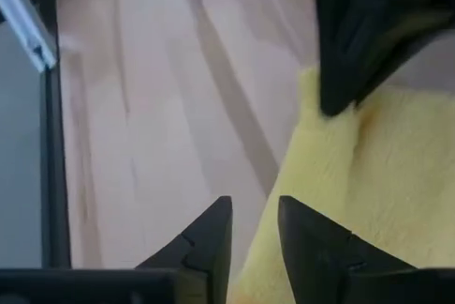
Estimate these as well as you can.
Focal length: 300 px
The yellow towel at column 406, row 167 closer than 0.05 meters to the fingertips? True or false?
false

